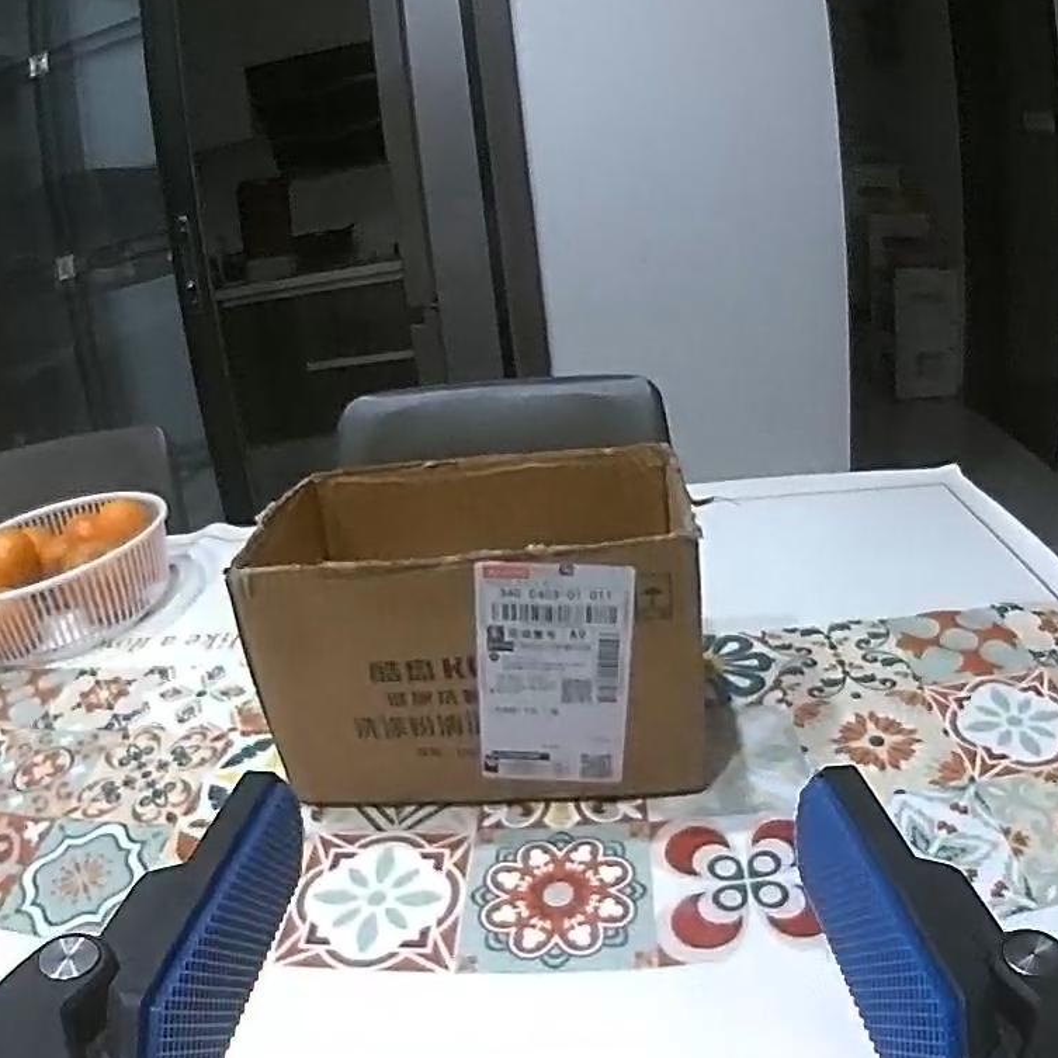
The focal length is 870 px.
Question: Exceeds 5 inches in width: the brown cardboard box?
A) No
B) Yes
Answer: B)

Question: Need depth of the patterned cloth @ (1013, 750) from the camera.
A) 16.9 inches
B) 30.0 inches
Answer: A)

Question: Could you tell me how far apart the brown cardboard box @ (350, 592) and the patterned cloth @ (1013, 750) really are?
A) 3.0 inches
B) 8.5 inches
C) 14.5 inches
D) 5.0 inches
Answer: C)

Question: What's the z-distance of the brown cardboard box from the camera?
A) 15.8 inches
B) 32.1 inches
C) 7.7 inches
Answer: A)

